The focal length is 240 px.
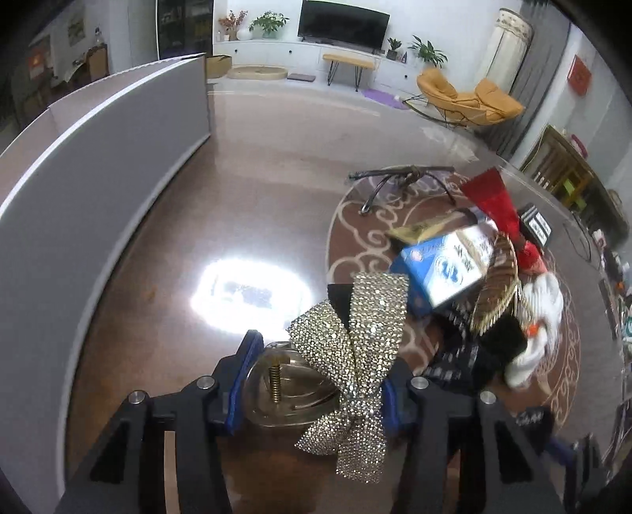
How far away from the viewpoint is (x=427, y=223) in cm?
19.3

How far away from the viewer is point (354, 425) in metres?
0.078

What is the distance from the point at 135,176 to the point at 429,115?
8.088 feet

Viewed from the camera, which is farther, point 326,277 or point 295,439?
point 326,277

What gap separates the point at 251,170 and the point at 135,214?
111 millimetres

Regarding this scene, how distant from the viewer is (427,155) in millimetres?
281

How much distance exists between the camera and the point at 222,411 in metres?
0.065

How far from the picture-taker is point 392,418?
65mm

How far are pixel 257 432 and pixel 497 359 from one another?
13.4 centimetres

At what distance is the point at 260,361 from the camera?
0.341 feet

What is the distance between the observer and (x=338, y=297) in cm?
10.6

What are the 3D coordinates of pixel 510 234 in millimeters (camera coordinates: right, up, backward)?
(175, 34, -158)

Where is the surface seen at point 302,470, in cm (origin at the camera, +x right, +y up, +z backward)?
(-0.4, -10.4, -9.8)

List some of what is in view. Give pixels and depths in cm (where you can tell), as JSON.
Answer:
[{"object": "brass screw", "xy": [275, 383], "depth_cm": 10.7}, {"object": "grey partition", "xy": [99, 158]}, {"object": "rhinestone bow", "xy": [351, 356], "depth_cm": 8.8}]

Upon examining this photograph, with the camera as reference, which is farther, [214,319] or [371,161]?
[371,161]

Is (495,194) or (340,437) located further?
(495,194)

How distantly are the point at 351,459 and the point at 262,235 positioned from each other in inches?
5.80

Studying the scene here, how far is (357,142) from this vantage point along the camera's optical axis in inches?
10.35
